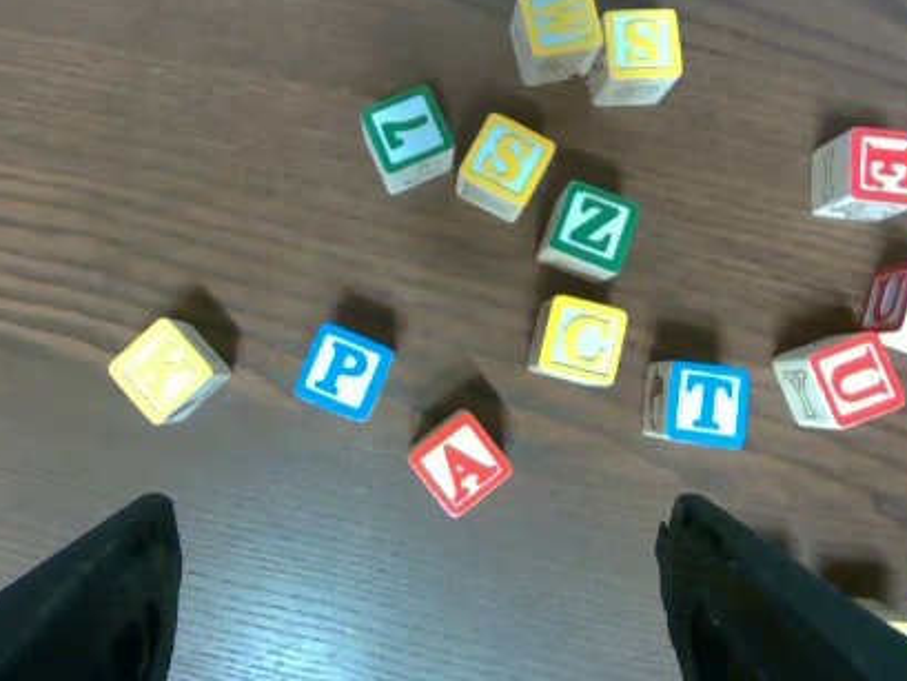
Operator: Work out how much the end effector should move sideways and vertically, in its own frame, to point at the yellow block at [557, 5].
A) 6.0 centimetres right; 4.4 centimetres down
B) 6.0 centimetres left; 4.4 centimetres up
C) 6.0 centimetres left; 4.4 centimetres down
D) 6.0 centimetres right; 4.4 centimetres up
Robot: D)
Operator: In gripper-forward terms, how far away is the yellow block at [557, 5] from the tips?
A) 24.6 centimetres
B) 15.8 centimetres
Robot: A)
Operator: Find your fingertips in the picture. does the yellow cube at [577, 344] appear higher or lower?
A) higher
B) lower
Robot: A)
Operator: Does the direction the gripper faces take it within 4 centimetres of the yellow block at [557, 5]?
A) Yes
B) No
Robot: B)
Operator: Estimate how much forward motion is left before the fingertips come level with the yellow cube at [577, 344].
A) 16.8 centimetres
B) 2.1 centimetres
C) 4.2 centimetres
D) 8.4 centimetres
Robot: A)
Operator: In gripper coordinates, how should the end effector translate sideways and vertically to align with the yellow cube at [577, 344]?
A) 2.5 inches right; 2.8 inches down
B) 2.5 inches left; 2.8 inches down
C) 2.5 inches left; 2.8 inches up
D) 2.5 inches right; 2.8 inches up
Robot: A)
